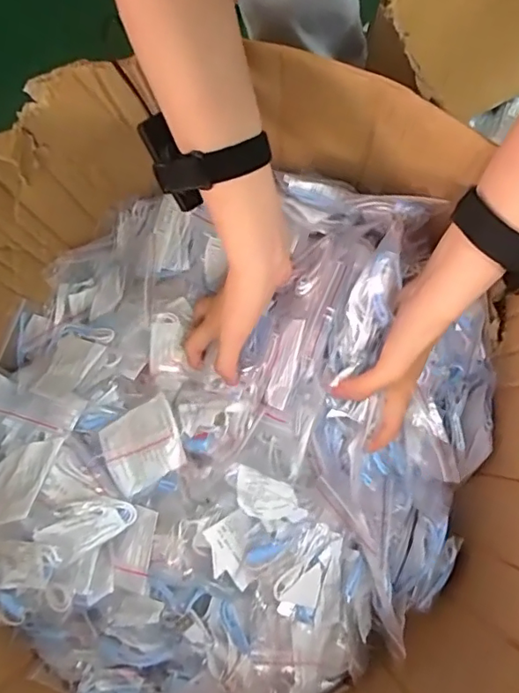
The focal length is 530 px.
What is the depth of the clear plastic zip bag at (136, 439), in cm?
47.6
